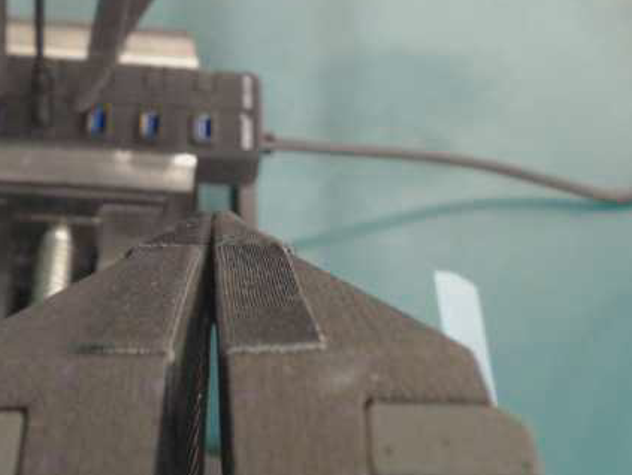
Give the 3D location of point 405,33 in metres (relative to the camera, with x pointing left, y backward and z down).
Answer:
(-0.046, -0.489, -0.105)

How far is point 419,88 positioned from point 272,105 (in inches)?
2.97

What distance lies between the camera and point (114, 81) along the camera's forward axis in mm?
367

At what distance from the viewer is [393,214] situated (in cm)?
42.5

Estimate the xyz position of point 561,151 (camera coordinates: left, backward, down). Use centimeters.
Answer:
(-11.7, -46.4, -4.1)

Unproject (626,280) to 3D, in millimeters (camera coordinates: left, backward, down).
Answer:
(-136, -429, 18)

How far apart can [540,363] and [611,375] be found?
30mm

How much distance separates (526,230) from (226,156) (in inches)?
5.89

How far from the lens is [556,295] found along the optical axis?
0.418m

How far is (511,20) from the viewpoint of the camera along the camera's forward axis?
1.671ft

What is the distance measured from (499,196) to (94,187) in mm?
193

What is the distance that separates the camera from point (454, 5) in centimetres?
50.8

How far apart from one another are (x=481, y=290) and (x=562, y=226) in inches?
2.22

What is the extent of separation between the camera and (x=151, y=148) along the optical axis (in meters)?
0.354

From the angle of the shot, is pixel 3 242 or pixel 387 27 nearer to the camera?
pixel 3 242

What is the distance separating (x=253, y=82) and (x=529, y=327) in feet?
0.504

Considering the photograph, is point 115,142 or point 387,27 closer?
point 115,142

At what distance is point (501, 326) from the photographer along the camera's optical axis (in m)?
0.404

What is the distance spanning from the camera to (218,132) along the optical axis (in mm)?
365

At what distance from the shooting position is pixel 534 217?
439 millimetres
